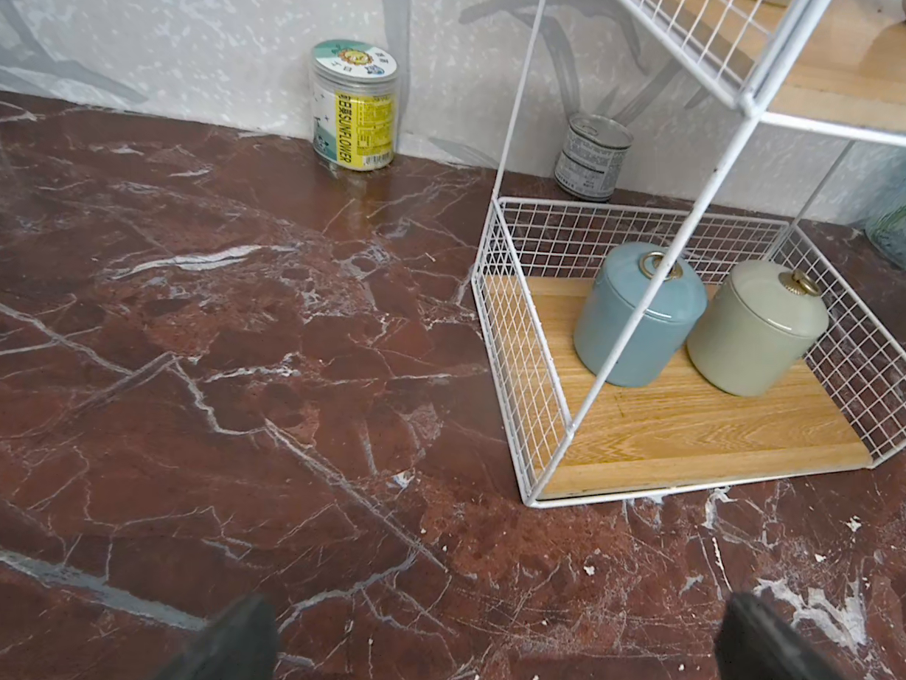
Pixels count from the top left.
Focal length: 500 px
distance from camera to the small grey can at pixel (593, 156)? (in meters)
0.539 m.
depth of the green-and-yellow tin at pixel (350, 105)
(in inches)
17.9 in.
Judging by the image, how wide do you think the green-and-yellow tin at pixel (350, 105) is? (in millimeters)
79 mm.
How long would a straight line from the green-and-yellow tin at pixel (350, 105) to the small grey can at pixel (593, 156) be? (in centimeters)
25.5 cm.
